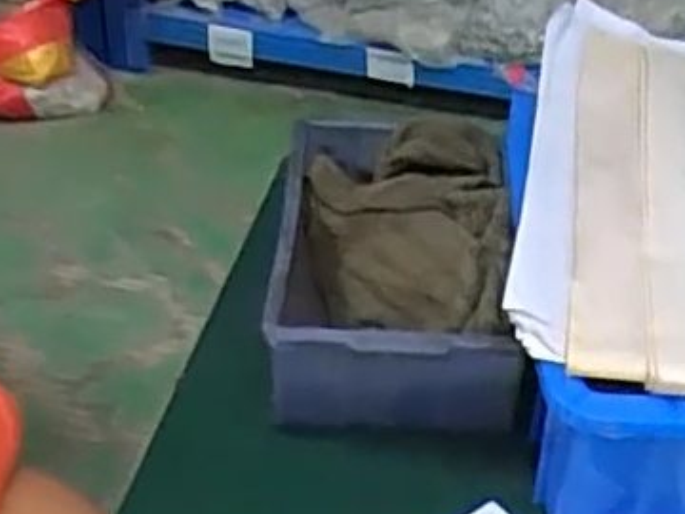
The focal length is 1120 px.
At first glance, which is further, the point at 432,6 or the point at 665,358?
the point at 432,6

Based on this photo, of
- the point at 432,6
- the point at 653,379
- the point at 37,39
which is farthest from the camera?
the point at 37,39

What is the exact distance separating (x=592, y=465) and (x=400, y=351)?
0.082 metres

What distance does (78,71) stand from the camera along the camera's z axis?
2.604 metres

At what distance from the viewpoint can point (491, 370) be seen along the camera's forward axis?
39.8 centimetres

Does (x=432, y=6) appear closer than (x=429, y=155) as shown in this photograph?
No

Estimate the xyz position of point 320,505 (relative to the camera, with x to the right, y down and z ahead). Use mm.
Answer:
(-7, 88, 400)

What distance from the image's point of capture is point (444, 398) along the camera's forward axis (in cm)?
40.8

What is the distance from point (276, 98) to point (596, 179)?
2141mm

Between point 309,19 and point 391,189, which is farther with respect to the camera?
point 309,19

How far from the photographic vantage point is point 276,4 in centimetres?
259.1

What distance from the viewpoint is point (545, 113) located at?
16.68 inches

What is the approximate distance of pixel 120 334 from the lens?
1791mm

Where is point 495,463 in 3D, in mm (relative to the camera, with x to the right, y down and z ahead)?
(56, 76, 409)

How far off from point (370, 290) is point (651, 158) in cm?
12.7

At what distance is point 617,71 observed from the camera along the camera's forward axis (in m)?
0.443

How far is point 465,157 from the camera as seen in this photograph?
0.485 m

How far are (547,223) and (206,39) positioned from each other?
94.28 inches

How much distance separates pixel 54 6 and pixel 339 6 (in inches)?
26.48

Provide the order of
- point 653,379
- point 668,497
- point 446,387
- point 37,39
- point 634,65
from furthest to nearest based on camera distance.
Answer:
1. point 37,39
2. point 634,65
3. point 446,387
4. point 668,497
5. point 653,379

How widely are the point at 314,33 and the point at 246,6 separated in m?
0.255

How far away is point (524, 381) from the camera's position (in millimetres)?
402

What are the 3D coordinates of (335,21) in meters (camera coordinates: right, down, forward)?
(-0.013, -0.502, 2.410)
